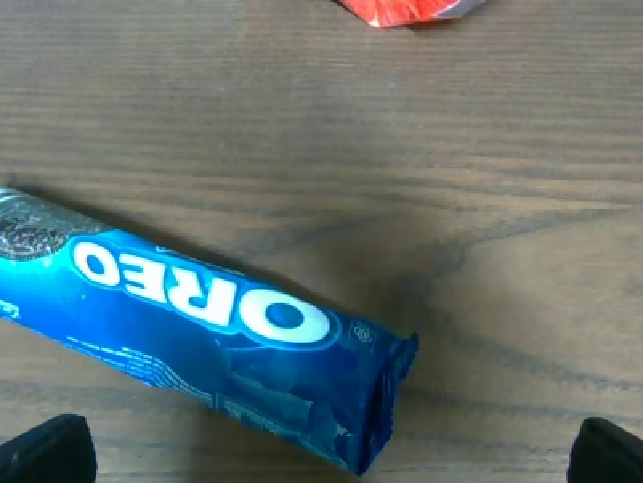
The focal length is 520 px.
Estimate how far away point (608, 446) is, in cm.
8.2
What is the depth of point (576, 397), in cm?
19.2
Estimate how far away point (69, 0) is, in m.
0.260
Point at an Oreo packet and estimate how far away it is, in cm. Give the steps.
Location: (198, 329)
Edge pixels: (111, 365), (160, 246)
Apparent size = √((160 − 111)² + (365 − 246)²) = 129 px
True size ≈ 4.3 cm
Depth = focal length × true size / apparent size = 520 × 4.3 / 129 = 17.3 cm
